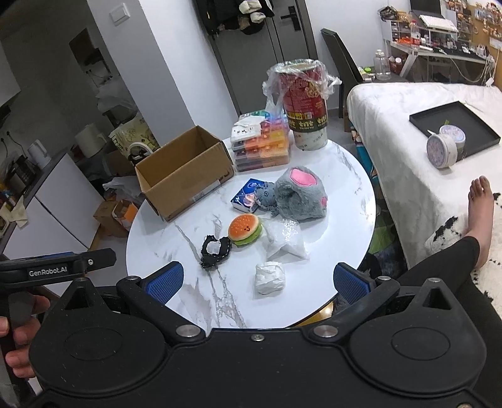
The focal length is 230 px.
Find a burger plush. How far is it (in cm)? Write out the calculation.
Location: (244, 230)
Opposite edges: (228, 235), (260, 224)
Span in the image = √((260 - 228)² + (235 - 224)²) = 34 px
Real span ≈ 6.0 cm
Depth = focal length × real span / span in the image = 230 × 6.0 / 34 = 40.6 cm
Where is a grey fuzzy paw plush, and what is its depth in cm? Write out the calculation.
Location: (300, 194)
Opposite edges: (296, 166), (304, 219)
Span in the image = √((304 - 296)² + (219 - 166)²) = 54 px
Real span ≈ 9.5 cm
Depth = focal length × real span / span in the image = 230 × 9.5 / 54 = 40.5 cm
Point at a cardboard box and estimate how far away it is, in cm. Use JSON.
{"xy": [194, 163], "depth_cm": 47.5}
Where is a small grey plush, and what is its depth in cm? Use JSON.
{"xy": [265, 194], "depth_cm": 44.7}
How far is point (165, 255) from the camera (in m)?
0.449
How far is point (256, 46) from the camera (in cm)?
154.1
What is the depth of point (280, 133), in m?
0.525
